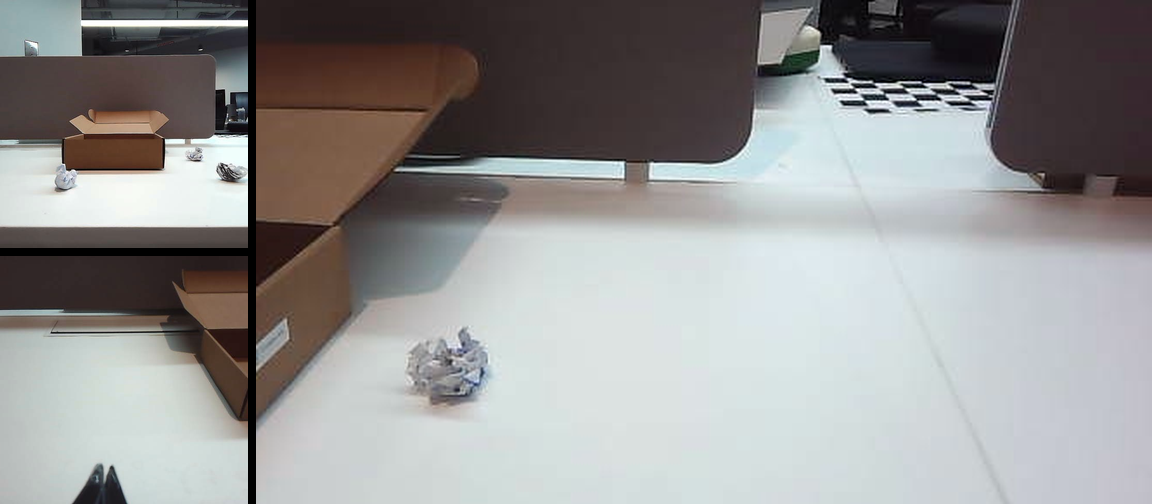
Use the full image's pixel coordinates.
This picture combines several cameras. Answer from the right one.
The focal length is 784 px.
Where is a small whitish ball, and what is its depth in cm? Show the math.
Position in the image: (446, 366)
Edges: (411, 382), (486, 356)
Size in pixels = √((486 − 411)² + (382 − 356)²) = 79 px
Real size ≈ 4.3 cm
Depth = focal length × real size / size in pixels = 784 × 4.3 / 79 = 42.7 cm
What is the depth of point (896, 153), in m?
0.798
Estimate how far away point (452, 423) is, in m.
0.399
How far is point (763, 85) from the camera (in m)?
1.078
